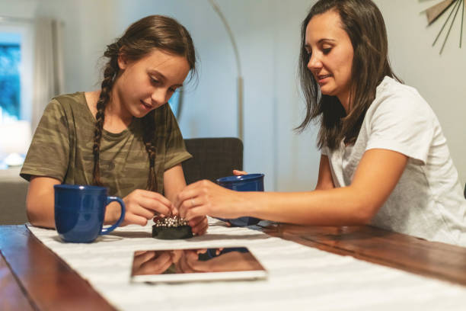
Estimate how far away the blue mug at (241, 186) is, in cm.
101.6
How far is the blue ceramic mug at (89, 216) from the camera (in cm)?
82.0
